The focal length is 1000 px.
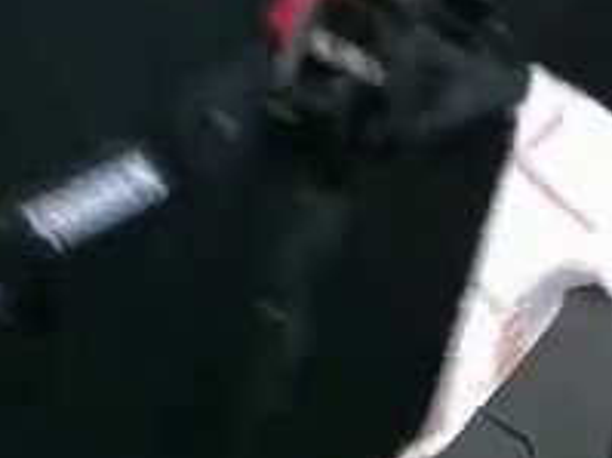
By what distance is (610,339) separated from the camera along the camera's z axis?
3.33 inches

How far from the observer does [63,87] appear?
1138 millimetres

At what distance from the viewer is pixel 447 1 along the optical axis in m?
0.545

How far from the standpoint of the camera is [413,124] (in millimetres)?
528

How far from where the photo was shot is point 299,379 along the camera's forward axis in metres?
1.139

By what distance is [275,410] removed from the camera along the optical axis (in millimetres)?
1142

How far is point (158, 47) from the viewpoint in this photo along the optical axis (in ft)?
3.741
